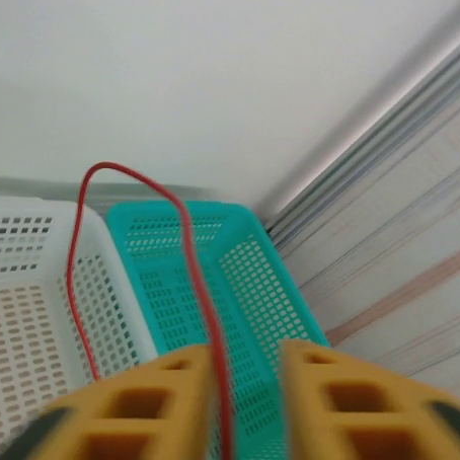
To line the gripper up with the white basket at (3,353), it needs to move 24.2 centimeters left.
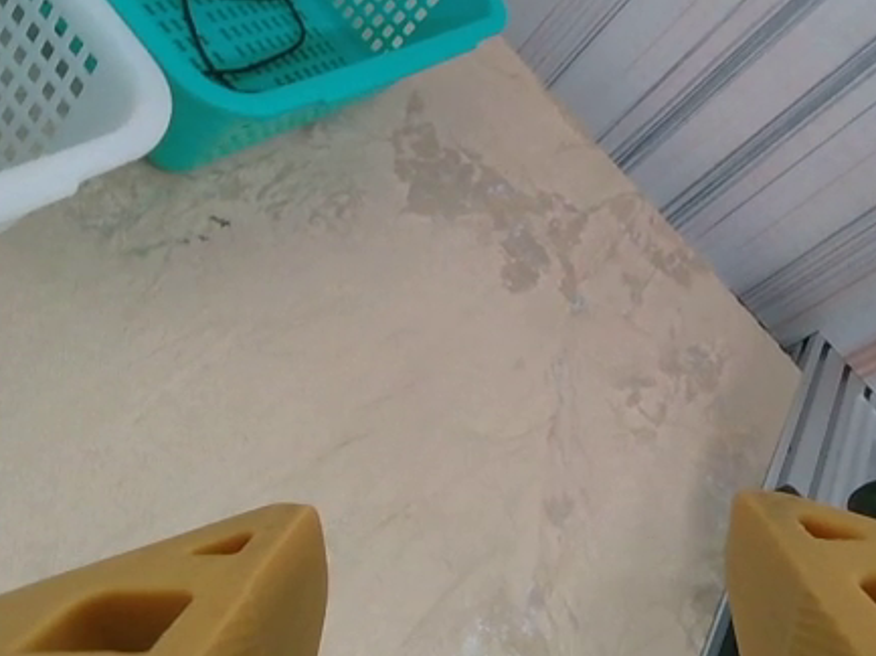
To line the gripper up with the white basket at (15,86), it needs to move 22.4 centimeters left.
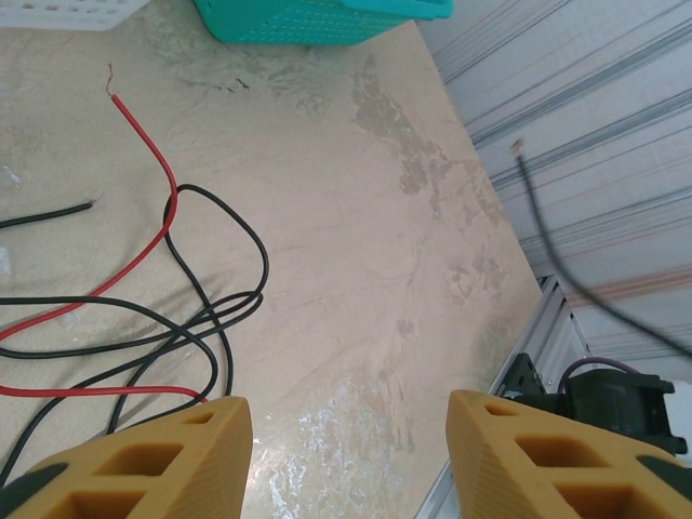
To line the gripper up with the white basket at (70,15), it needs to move 15.3 centimeters left.
